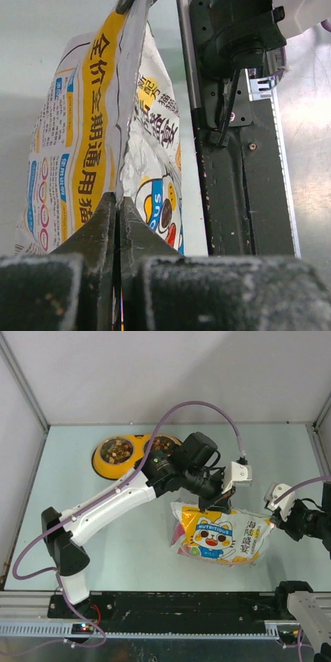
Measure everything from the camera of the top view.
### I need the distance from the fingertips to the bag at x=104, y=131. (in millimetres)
about 40 mm

